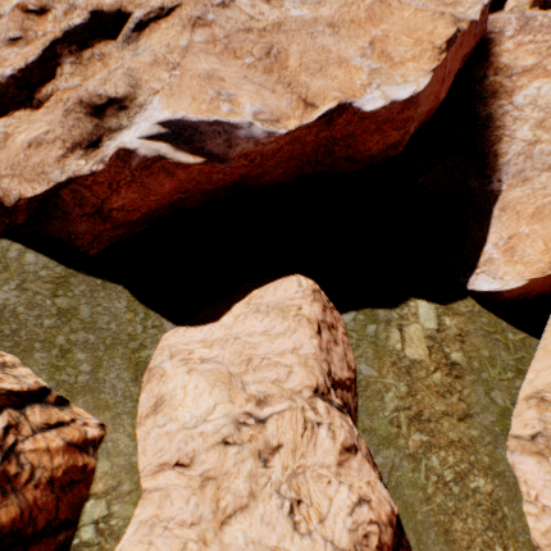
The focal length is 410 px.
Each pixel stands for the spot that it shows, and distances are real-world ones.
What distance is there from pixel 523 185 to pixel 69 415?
103ft

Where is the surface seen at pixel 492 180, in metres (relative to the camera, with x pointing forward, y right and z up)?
(30.97, 15.69, 6.59)

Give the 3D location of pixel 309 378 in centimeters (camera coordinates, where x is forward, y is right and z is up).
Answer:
(1649, 140, -435)

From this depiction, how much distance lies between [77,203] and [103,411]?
9.76 meters

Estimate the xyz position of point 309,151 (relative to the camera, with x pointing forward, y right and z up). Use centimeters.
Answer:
(2487, 195, 688)

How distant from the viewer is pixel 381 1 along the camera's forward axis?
28387mm

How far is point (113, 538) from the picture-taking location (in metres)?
12.3

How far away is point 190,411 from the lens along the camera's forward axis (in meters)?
14.8

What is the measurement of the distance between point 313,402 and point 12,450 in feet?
33.5

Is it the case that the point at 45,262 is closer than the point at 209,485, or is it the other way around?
the point at 209,485

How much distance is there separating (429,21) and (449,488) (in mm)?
26434

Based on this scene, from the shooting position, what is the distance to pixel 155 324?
62.6ft

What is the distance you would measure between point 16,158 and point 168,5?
12906 mm

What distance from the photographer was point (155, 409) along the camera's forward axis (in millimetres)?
15820

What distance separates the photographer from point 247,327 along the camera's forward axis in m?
18.6

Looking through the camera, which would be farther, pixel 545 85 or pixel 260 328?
pixel 545 85

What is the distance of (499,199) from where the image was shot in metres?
29.6

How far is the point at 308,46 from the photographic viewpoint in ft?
87.2

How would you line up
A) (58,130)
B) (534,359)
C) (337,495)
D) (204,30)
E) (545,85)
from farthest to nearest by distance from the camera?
(545,85), (204,30), (534,359), (58,130), (337,495)

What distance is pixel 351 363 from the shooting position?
67.5 ft

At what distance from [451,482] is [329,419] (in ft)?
26.1

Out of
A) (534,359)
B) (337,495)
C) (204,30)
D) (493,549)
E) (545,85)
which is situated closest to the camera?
(337,495)

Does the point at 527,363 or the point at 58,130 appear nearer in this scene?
the point at 58,130
